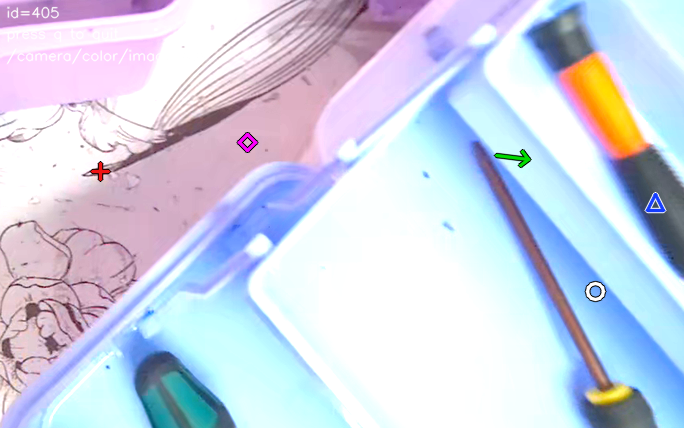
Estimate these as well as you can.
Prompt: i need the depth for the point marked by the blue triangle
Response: Roughly 19.7 cm.

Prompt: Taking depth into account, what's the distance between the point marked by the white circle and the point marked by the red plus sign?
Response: Roughly 20.9 cm.

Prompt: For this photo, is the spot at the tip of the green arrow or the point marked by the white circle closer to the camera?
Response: The spot at the tip of the green arrow.

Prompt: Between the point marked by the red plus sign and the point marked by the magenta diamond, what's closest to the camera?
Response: The point marked by the red plus sign.

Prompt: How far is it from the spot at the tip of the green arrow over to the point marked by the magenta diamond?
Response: Roughly 13.8 cm.

